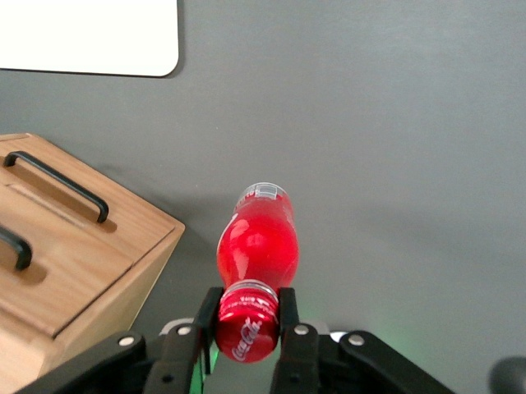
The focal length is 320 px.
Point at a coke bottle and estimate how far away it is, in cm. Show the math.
Position in the image: (258, 250)
Opposite edges: (220, 271), (295, 273)
Size in the image = sqrt((295 - 220)^2 + (273 - 271)^2) = 75 px
Physical size ≈ 4.4 cm
Depth = focal length * physical size / size in the image = 320 * 4.4 / 75 = 18.8 cm
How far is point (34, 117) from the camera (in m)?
0.572
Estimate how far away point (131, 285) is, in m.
0.424
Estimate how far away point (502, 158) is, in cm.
50.5
